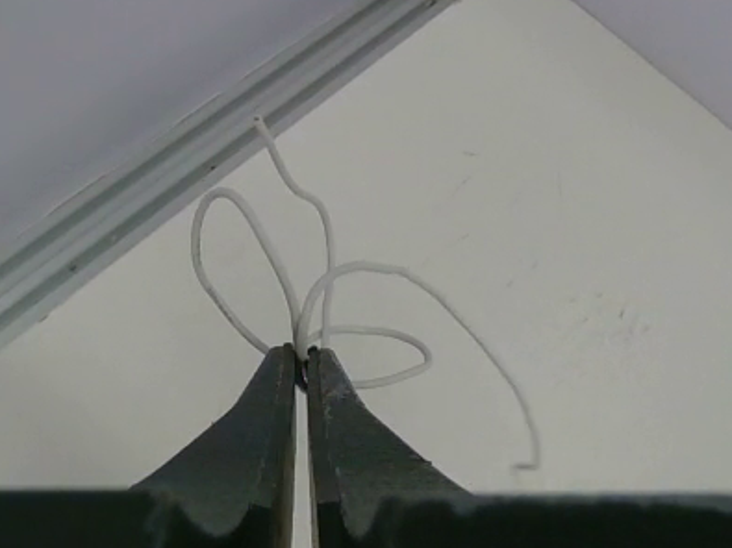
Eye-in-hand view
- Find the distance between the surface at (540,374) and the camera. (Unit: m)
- 0.490 m
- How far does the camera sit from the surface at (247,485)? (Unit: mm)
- 77 mm
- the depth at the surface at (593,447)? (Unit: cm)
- 47.9 cm
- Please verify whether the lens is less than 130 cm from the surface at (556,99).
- yes
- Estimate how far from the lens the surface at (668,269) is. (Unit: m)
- 0.554 m
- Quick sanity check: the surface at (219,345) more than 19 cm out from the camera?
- yes
